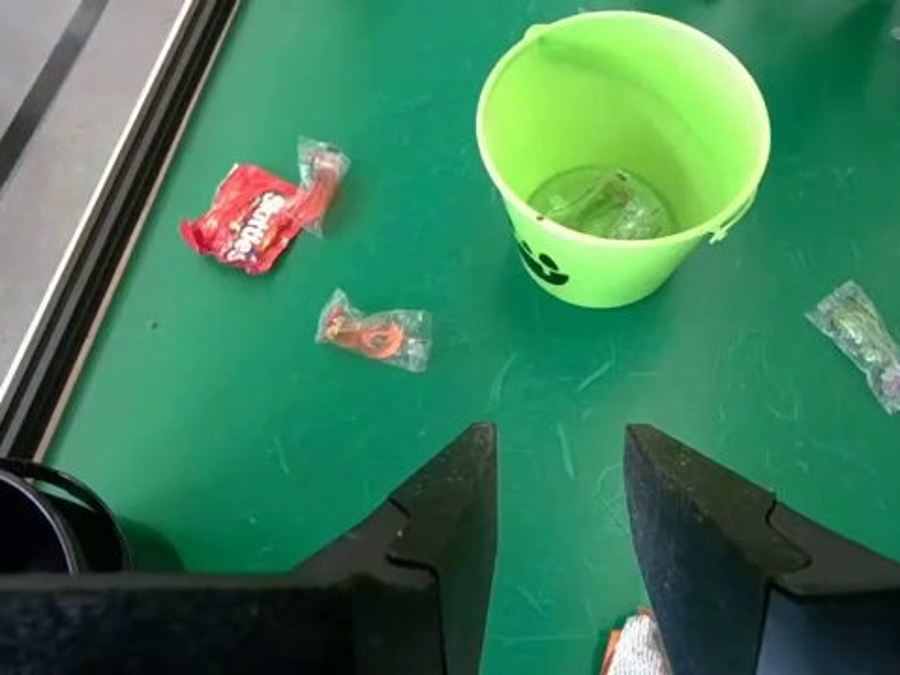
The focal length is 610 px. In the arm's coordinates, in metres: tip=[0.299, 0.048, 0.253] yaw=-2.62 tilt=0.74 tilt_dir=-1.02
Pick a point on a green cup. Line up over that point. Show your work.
Green cup: pixel (617, 92)
Where the gripper would land: (542, 548)
Gap right in the picture ≈ 0.052 m
Gap up in the picture ≈ 0.259 m
Picture right, in the arm's axes = (cos(yaw), sin(yaw)) = (cos(-2.62), sin(-2.62)) = (-0.867, -0.498)
Picture up, in the arm's axes = (-sin(yaw), cos(yaw)) = (0.498, -0.867)
Move = gap right · picture right + gap up · picture up = 0.052 · (-0.867, -0.498) + 0.259 · (0.498, -0.867) = (0.084, -0.250) m
Target = tip + move = (0.299, 0.048) + (0.084, -0.250) = (0.383, -0.202) m
Length of the move = √(0.084² + (-0.250)²) = 0.264 m
Lined up before the move (within 0.02 m)? 0.264 ≥ 0.02, so no
